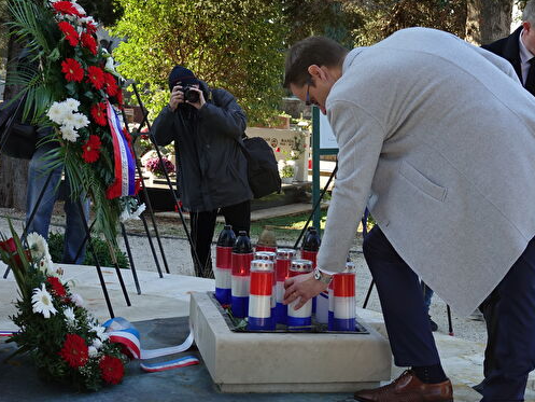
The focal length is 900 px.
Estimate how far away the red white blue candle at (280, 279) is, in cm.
359.2
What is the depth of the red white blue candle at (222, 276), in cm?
389.6
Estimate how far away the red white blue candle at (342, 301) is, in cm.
348.0
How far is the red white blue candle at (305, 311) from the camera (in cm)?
343.6
